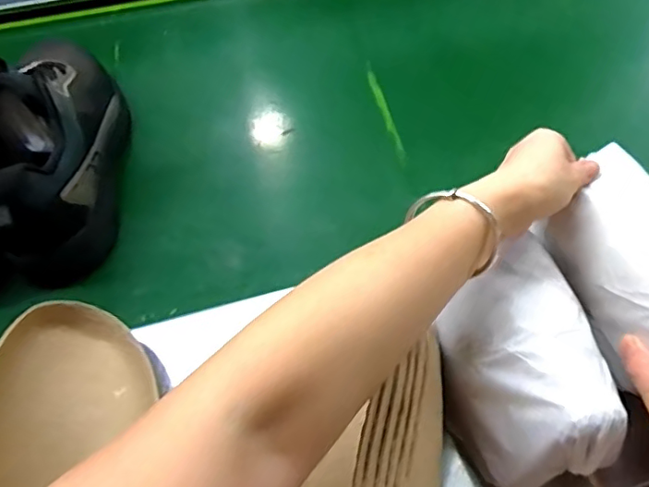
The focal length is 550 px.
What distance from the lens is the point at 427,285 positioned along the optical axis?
1.025 ft

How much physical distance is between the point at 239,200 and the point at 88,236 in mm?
152

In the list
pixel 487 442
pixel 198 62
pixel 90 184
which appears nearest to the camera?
pixel 487 442

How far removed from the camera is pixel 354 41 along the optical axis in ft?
2.439

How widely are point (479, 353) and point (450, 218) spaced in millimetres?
111

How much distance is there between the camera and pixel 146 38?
0.783 meters

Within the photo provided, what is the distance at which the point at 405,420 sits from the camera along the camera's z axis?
0.340m

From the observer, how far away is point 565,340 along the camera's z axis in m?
0.349

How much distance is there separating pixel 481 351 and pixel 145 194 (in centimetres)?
42.0

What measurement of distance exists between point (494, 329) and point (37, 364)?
0.336 meters

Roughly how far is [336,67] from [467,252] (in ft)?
1.512

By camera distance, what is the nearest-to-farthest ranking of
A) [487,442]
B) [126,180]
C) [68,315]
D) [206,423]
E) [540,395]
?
[206,423] < [540,395] < [487,442] < [68,315] < [126,180]

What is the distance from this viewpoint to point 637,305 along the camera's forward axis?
35.6 cm

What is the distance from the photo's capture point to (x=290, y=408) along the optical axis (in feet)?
0.834

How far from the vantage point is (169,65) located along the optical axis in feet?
2.455

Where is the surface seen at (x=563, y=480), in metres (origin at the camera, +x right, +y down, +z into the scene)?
(0.194, 0.191, 0.431)

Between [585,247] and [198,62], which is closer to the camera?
[585,247]

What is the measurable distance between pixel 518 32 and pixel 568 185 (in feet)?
1.421

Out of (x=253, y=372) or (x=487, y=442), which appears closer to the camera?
(x=253, y=372)

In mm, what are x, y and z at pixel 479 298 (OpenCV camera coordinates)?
(114, 40, 391)

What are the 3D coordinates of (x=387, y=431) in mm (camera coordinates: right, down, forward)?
(39, 112, 329)

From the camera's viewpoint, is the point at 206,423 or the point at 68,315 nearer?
the point at 206,423

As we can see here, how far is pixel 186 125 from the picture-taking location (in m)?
0.690
